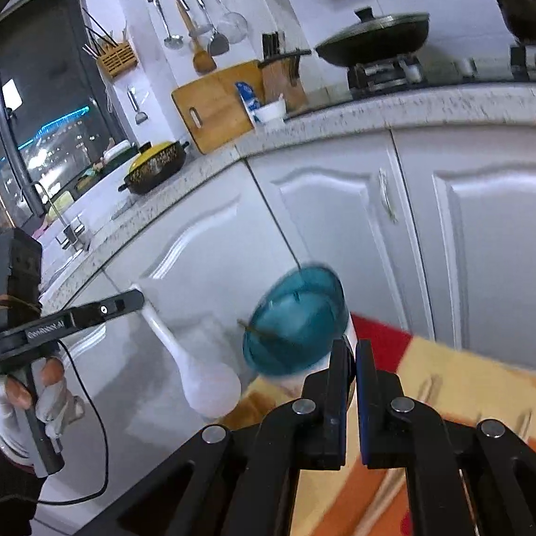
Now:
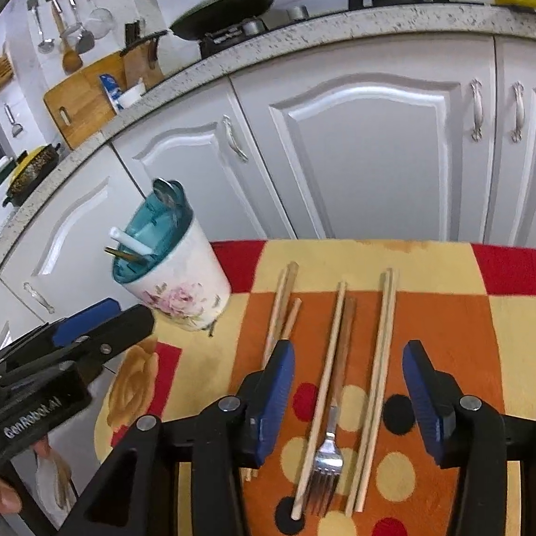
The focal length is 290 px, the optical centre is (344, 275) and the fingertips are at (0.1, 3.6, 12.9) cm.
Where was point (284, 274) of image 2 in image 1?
[427, 386]
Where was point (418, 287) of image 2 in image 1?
out of view
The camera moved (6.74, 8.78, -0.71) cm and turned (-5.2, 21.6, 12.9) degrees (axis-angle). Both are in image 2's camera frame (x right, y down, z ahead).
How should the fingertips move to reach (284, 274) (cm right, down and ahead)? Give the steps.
In image 1: (427, 386)
Lens distortion: too large to triangulate
Estimated depth ≈ 33.6 cm
Right of the camera = (x - centre x) × depth / focal length = (284 - 344) × 33.6 / 290 = -7.0 cm
Down from the camera = (y - centre y) × depth / focal length = (274 - 275) × 33.6 / 290 = -0.1 cm
From the fingertips = (right, down, depth) - fingertips = (-7.0, -0.1, 33.6) - (0.1, 3.6, 12.9) = (-7.1, -3.7, 20.7) cm
Between the fingers? no
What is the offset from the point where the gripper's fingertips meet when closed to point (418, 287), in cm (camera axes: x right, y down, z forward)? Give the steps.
In image 1: out of view, so can't triangulate
Estimated depth ≈ 28.7 cm
Right of the camera ≈ 7.5 cm
Down from the camera ≈ 1.2 cm
From the fingertips = (right, down, depth) - fingertips = (7.5, 1.2, 28.7) - (0.1, 3.6, 12.9) = (7.4, -2.4, 15.8) cm
Between the fingers? no
